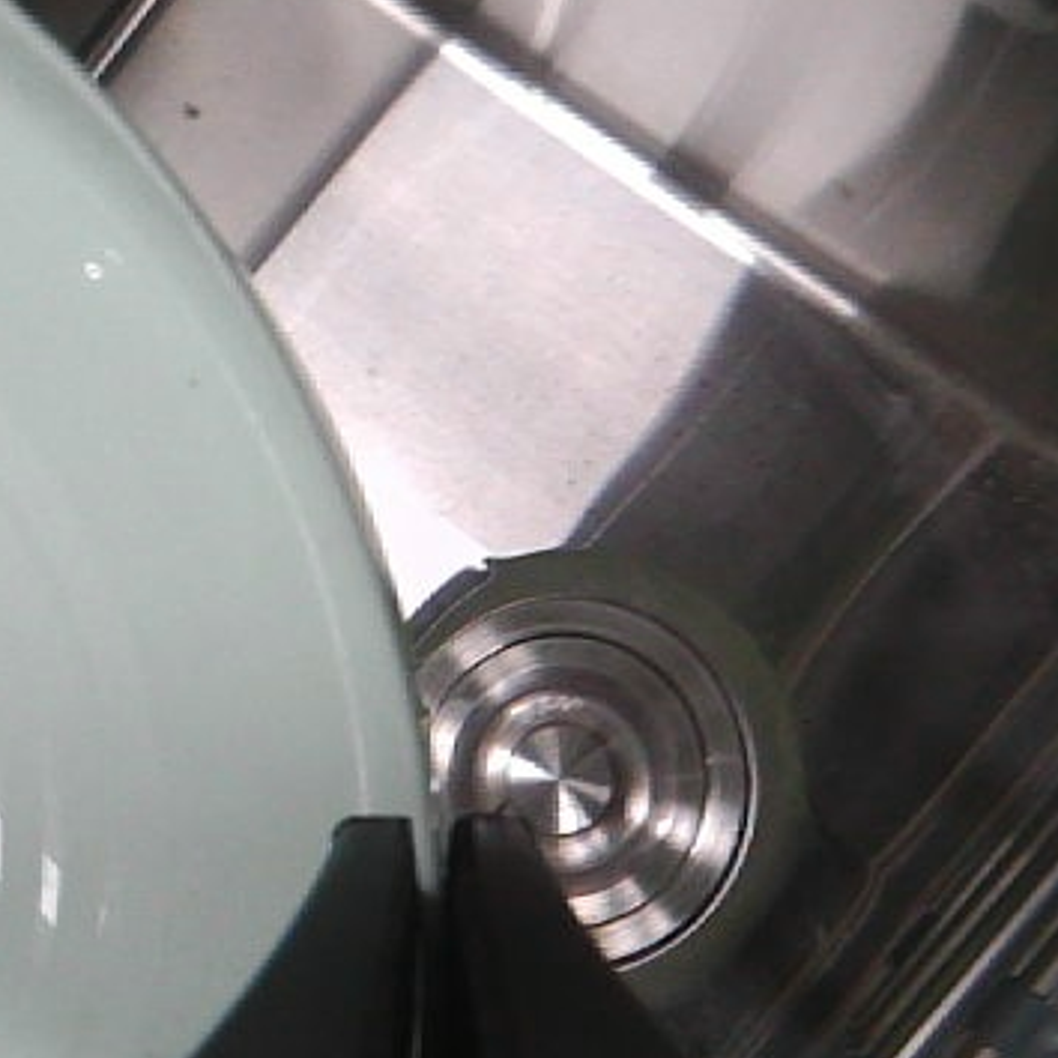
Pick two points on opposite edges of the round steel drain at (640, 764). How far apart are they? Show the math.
Real size ≈ 12.9 cm
Opposite edges: (463, 595), (774, 891)
Size in the image = √((774 - 463)² + (891 - 595)²) = 429 px
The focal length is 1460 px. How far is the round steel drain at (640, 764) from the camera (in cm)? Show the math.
Distance = focal length · real size / size in the image = 1460 · 12.9 / 429 = 43.9 cm
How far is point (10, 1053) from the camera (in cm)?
14.5
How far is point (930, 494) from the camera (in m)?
0.429
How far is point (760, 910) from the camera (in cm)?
42.3
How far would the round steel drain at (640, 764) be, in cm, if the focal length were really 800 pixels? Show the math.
Distance = focal length · real size / size in the image = 800 · 12.9 / 429 = 24.1 cm
